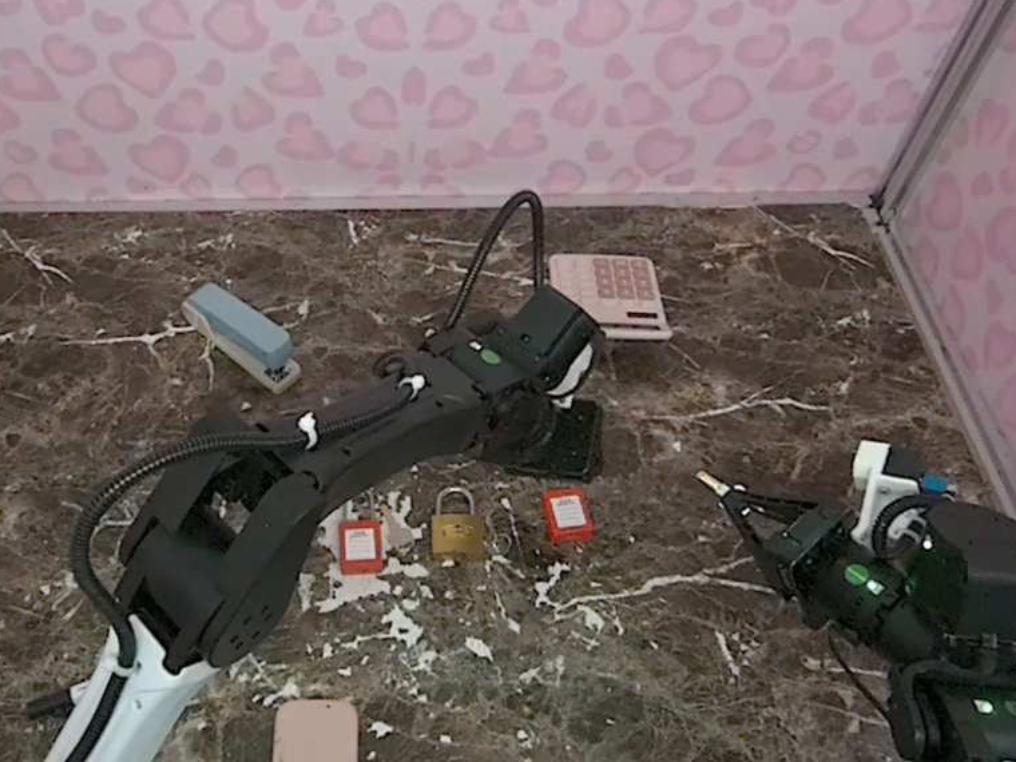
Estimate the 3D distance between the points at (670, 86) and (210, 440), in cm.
78.2
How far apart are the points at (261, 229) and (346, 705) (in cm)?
57.5
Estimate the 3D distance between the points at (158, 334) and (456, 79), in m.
0.44
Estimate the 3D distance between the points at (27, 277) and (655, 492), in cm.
73.5
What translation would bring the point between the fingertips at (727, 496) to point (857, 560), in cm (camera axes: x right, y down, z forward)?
5.3, 2.4, -10.4
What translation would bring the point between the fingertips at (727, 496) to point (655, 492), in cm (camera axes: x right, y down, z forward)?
-0.8, 3.1, 17.2
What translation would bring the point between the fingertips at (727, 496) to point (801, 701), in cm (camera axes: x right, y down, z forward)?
7.9, 18.4, 4.5
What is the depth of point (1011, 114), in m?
1.06
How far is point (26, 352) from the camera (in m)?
1.10
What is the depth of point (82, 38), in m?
1.08
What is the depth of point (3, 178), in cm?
124.1
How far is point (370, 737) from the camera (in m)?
0.84
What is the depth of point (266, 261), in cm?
117.7
